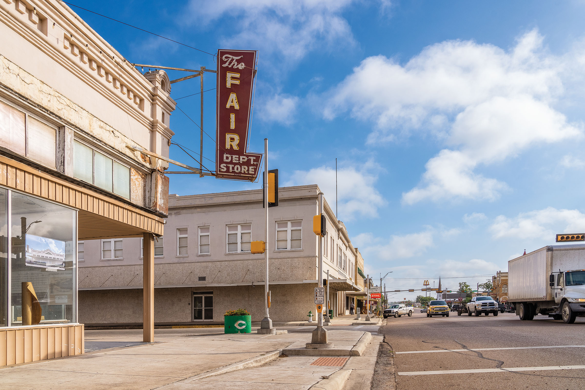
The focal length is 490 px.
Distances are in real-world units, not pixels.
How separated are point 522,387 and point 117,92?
11530 mm

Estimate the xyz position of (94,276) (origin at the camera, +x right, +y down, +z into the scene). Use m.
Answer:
(-14.35, 5.91, 35.72)

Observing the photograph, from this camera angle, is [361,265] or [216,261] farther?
[361,265]

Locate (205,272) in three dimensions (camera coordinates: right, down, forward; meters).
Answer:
(-5.97, 5.29, 33.78)

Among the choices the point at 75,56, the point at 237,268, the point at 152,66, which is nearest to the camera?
the point at 75,56

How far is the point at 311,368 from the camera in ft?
30.2

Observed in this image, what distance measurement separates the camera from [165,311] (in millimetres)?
34594

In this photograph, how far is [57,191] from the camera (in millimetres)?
10367

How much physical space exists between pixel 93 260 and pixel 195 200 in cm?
903

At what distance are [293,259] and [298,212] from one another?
308 centimetres

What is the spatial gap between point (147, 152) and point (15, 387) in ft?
27.0

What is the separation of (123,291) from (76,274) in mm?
25684

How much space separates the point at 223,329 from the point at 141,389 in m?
19.5

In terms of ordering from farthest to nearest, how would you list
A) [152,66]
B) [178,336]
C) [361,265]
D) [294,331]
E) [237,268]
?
[361,265] → [237,268] → [294,331] → [178,336] → [152,66]

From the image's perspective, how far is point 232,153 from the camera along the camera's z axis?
53.3 ft

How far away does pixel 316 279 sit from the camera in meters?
31.1

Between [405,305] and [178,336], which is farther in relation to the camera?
[405,305]

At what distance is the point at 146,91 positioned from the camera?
14727 millimetres

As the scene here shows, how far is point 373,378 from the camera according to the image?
870 cm

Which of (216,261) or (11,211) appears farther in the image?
(216,261)

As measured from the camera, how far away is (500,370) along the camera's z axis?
884 centimetres

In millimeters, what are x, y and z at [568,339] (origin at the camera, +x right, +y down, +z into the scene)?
(7582, 3967, 13562)

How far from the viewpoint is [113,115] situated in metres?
13.1
